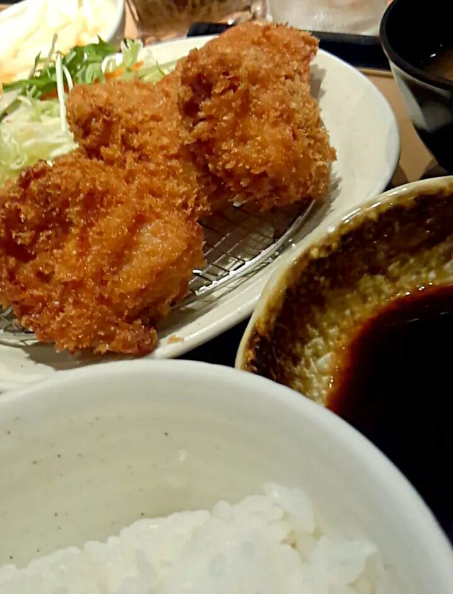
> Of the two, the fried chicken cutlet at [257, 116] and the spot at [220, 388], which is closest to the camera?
the spot at [220, 388]
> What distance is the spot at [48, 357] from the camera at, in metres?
It's roughly 0.341 m from the lens.
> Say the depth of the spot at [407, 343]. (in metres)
I'd estimate 0.297 m.
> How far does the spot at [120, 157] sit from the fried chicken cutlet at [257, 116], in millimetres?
Just about 59 mm.
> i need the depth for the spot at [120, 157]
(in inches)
14.2 in, roughly.
